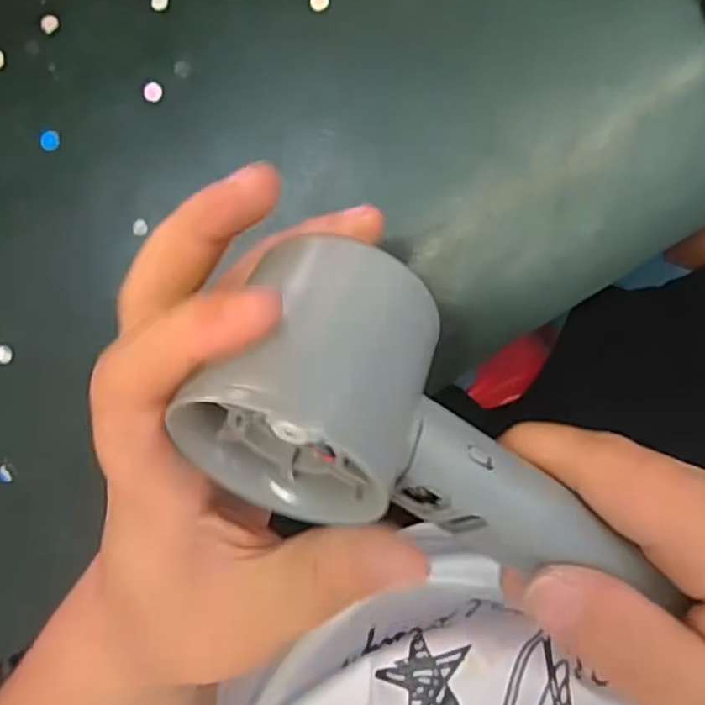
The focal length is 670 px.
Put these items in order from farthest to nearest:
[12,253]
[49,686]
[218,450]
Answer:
[12,253]
[49,686]
[218,450]

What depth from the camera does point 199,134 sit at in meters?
0.29

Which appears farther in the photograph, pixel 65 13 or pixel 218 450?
pixel 65 13

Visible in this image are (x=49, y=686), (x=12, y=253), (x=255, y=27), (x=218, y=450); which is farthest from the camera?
(x=12, y=253)

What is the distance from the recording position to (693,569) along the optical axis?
17.5 cm

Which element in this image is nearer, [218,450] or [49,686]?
[218,450]

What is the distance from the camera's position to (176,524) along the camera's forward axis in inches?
7.06

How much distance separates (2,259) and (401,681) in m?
0.26

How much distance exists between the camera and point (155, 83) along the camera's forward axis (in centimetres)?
29.0

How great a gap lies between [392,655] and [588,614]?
0.15 metres

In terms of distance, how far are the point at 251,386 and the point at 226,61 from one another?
0.19 metres

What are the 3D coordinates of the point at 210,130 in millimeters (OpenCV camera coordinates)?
(-62, -99, 291)

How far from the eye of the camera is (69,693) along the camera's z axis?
24.5 cm

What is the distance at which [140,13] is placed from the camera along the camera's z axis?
0.29 meters

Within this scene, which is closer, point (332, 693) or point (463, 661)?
point (463, 661)

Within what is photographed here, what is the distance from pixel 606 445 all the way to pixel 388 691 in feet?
0.56

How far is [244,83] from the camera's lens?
0.28 m

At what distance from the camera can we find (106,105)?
0.966 feet

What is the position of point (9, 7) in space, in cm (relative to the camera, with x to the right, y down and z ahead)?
(-15.5, -15.7, 29.7)

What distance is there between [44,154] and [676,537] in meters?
0.29

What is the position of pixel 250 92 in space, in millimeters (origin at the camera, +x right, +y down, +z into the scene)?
(-44, -114, 284)

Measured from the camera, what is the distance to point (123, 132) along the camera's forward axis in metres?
0.29
